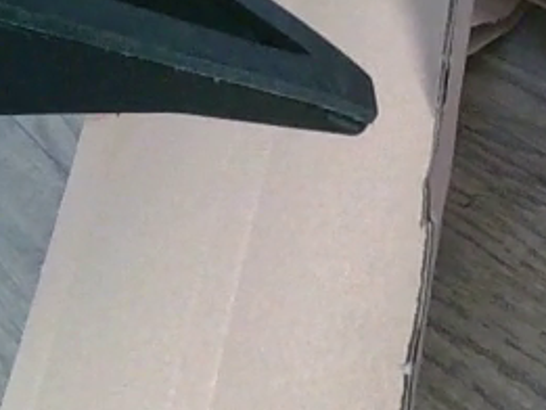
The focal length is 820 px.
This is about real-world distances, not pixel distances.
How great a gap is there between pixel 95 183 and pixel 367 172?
0.758 feet

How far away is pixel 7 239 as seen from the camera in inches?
17.80

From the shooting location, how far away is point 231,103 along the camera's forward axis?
123 millimetres

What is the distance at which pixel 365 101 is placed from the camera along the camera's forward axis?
0.444ft

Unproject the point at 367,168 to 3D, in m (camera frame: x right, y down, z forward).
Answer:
(0.023, -0.009, 0.200)

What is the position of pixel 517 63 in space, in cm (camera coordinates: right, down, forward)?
(10.0, -5.8, 32.9)

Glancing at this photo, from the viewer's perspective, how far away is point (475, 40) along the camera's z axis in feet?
1.10

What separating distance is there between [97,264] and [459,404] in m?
0.17

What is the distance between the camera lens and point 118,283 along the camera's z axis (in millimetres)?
348

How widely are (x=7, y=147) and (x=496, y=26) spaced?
28.5cm

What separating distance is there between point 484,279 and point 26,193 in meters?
0.26

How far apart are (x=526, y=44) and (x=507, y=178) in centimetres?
5.9

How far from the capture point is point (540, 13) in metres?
0.33

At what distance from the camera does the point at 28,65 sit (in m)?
0.11

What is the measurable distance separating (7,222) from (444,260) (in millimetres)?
253

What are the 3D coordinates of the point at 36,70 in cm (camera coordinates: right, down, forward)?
(-3.0, -1.7, 10.8)

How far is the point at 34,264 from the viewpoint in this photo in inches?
17.12

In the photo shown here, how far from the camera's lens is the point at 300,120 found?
0.13m
